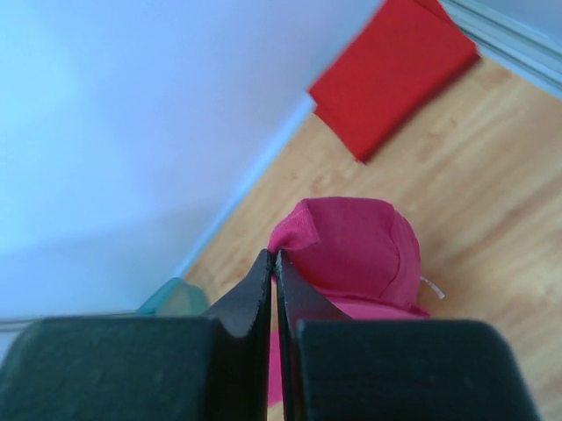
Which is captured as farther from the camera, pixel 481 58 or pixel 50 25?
pixel 481 58

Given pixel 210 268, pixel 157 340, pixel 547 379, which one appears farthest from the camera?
pixel 210 268

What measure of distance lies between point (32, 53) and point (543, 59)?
2.491ft

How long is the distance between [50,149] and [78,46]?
20.3 cm

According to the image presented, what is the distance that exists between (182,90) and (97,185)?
0.898 ft

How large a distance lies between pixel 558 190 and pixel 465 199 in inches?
4.51

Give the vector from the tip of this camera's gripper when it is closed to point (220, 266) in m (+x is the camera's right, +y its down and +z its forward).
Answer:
(-0.153, 0.136, 0.783)

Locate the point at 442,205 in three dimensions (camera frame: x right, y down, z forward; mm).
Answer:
(270, -5, 553)

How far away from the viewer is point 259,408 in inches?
2.89

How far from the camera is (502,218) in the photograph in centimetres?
49.2

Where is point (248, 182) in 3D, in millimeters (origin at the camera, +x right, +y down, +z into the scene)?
(-76, -68, 894)

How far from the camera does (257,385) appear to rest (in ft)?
0.198

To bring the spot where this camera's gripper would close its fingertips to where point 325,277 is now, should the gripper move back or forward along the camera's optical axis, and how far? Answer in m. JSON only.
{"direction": "forward", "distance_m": 0.023}

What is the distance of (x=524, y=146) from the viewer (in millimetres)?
486

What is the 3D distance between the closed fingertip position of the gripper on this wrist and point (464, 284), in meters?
0.474

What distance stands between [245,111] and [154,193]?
28.5cm

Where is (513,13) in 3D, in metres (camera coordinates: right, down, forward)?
(0.365, -0.303, 0.520)

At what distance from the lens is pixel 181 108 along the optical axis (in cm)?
66.9

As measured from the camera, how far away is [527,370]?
1.466 feet

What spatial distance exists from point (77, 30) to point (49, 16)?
3.6cm

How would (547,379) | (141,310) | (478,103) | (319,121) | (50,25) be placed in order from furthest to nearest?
(141,310) > (319,121) > (478,103) > (50,25) > (547,379)

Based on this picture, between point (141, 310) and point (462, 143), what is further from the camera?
point (141, 310)

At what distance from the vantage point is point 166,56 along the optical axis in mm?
587

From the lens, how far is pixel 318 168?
746 mm

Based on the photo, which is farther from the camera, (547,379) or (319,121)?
(319,121)

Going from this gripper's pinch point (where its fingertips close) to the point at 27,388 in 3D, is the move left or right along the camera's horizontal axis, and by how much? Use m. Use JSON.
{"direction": "left", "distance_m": 0.021}

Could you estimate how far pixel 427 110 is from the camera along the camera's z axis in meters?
0.594
